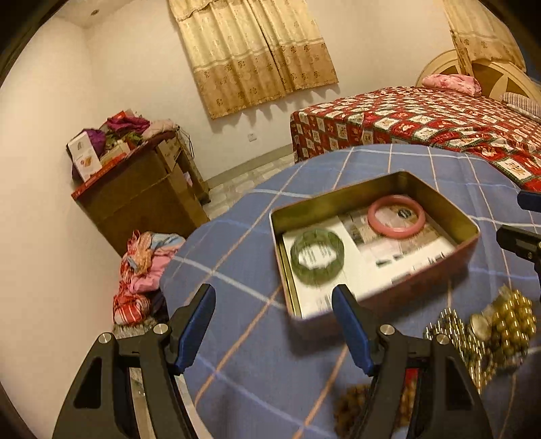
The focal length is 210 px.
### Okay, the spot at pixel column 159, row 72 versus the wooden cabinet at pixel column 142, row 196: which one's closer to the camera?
wooden cabinet at pixel column 142, row 196

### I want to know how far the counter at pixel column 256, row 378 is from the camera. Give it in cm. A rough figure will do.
14

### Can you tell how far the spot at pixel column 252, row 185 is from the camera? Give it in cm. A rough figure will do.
195

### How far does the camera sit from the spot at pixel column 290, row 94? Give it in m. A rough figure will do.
1.91

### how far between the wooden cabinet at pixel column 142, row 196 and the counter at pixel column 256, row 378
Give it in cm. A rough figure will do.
111

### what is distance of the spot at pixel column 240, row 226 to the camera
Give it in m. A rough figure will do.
0.32

